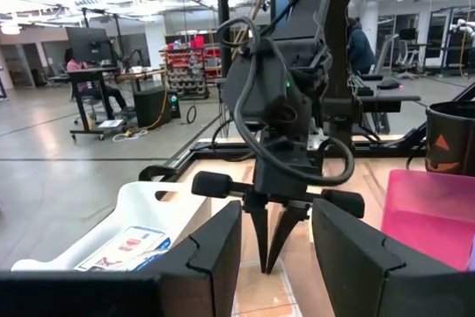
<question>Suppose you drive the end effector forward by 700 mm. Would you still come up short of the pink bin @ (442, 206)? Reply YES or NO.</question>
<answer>NO</answer>
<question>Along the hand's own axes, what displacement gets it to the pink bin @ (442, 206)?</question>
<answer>right by 275 mm; down by 155 mm; forward by 282 mm</answer>
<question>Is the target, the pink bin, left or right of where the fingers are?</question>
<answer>right</answer>
